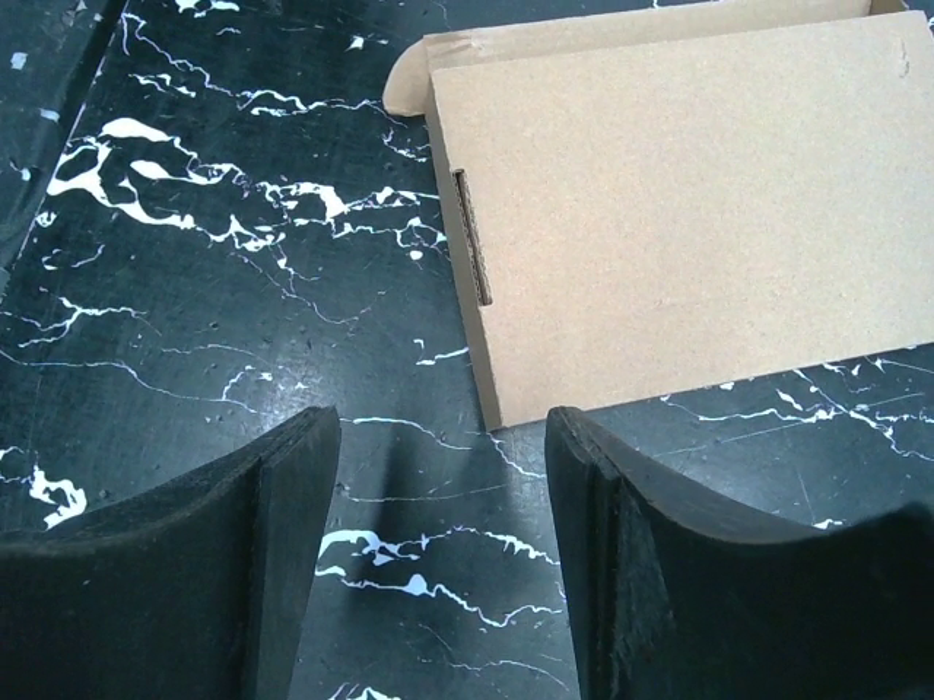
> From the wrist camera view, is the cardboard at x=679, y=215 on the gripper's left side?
No.
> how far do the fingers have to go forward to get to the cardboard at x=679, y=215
Approximately 0.083 meters.
